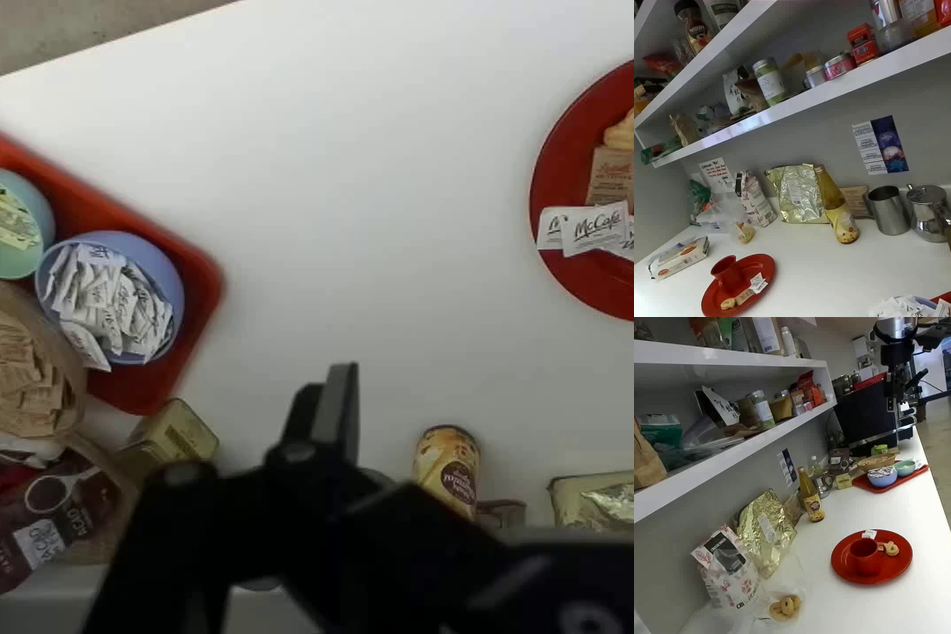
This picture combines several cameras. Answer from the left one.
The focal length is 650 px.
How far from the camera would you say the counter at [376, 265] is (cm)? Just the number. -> 66.0
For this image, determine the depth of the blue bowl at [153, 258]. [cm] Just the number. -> 68.8
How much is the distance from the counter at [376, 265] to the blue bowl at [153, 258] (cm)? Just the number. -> 22.7
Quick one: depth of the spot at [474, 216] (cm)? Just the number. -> 59.9
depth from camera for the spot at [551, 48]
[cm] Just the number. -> 50.1
